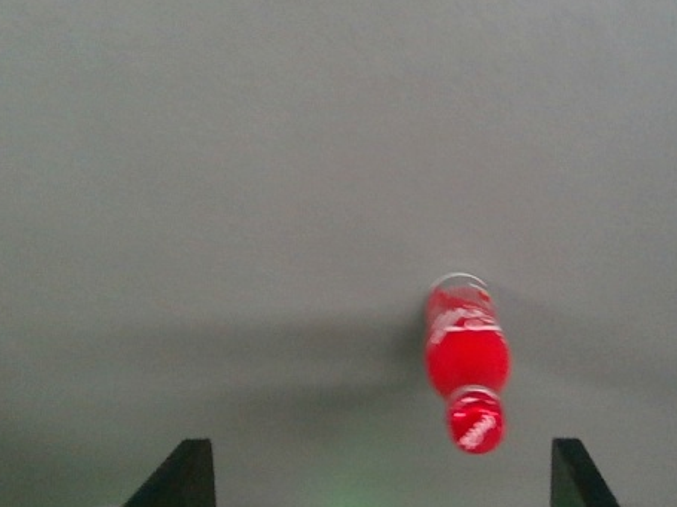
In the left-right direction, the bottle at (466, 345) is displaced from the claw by 4.0 cm to the right.
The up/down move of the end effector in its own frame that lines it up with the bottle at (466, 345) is 2.0 cm down.
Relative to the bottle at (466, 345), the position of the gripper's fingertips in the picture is lower.
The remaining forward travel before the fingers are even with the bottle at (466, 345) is 16.8 cm.
